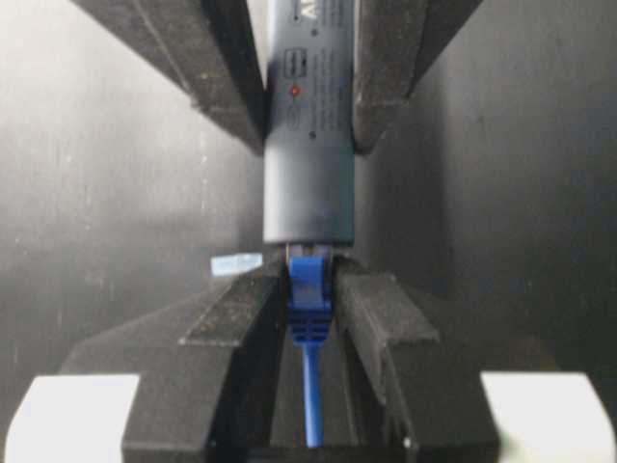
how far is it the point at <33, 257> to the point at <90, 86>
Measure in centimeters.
roughly 6.9cm
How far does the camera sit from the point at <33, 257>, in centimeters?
roughly 22.7cm
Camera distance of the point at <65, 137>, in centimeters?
roughly 23.7cm
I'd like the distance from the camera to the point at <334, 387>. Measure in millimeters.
roughly 208mm
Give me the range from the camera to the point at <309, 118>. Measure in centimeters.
roughly 15.4cm
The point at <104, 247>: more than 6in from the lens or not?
yes
